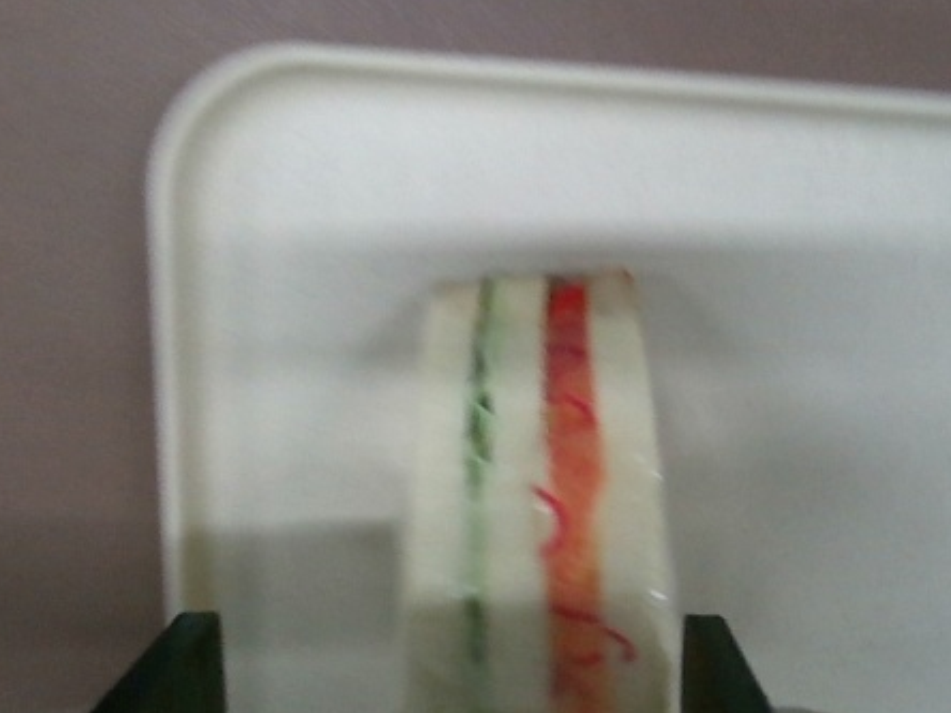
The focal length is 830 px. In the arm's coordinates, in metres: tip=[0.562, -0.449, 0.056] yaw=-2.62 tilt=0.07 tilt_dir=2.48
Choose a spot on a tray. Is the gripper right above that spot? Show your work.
Tray: at (945, 375)
Going straight down, the gripper lands at: (458, 630)
Gap right in the image ~ 0.122 m
Gap up in the image ~ 0.036 m
Image right, in the arm's axes = (cos(yaw), sin(yaw)) = (cos(-2.62), sin(-2.62)) = (-0.867, -0.498)
Image up, in the arm's axes = (-sin(yaw), cos(yaw)) = (0.498, -0.867)
Move = gap right * image right + gap up * image up = 0.122 * (-0.867, -0.498) + 0.036 * (0.498, -0.867) = (-0.088, -0.092) m
Target = tip + move = (0.562, -0.449) + (-0.088, -0.092) = (0.474, -0.541) m
Distance to move = sqrt((-0.088)**2 + (-0.092)**2) = 0.127 m
Lined up (within 0.02 m)? 0.127 >= 0.02, so no
